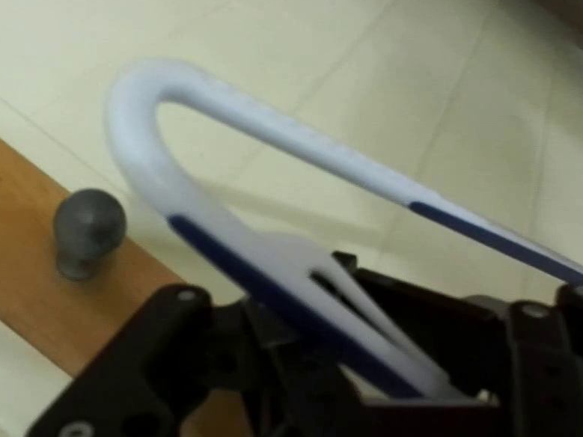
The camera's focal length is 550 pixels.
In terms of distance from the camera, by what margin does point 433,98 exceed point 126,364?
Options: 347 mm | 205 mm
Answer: 347 mm
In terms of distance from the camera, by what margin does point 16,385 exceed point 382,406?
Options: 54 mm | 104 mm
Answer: 54 mm
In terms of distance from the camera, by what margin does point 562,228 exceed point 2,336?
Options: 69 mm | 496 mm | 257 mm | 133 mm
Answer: 257 mm
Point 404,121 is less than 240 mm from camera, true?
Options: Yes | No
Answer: No
